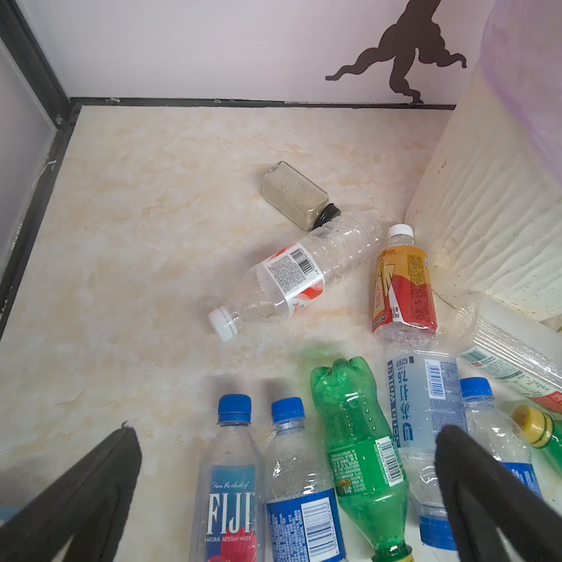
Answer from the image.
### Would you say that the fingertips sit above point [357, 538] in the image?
Yes.

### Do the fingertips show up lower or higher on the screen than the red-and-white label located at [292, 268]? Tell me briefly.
In the image, the fingertips appear lower than the red-and-white label located at [292, 268].

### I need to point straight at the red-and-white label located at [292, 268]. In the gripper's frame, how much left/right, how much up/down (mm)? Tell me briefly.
It's 11 millimetres to the right and 56 millimetres down.

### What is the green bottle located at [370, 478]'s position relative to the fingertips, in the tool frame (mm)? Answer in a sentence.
That's 69 millimetres to the right, 158 millimetres down and 87 millimetres forward.

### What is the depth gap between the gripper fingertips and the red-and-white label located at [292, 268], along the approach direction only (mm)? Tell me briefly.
Still 227 millimetres.

